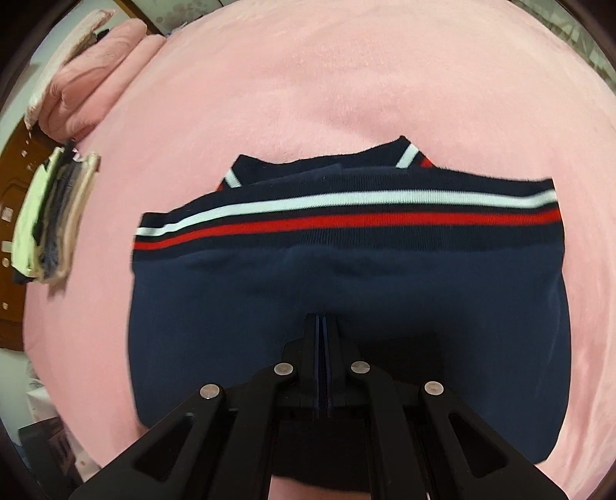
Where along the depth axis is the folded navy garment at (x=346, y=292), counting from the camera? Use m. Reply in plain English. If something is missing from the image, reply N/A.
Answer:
Seen from the camera, the folded navy garment at (x=346, y=292) lies at a depth of 0.131 metres.
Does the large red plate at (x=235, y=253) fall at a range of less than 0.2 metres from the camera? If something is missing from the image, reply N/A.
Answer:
N/A
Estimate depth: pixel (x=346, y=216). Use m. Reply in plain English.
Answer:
In camera coordinates, pixel (x=346, y=216) has a depth of 0.136 metres.
